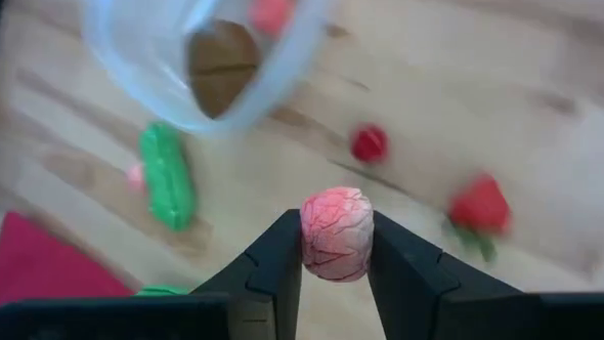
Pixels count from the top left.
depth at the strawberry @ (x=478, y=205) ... 18 centimeters
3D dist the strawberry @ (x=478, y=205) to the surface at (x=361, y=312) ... 11 centimeters
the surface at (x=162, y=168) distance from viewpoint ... 26 centimeters
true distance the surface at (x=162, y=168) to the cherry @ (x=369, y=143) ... 16 centimeters
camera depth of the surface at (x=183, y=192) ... 26 centimeters
